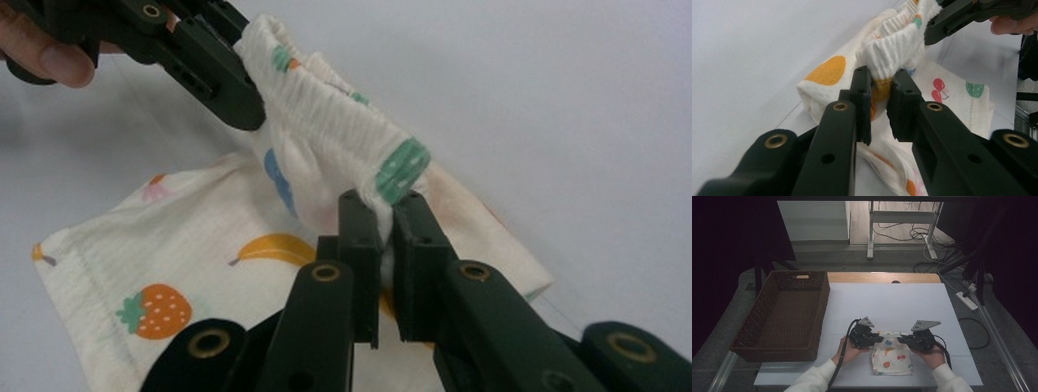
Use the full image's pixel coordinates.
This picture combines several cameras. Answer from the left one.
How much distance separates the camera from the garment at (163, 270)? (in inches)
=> 7 inches
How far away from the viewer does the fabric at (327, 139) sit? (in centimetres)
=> 9 centimetres
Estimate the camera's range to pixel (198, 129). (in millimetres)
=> 215 millimetres
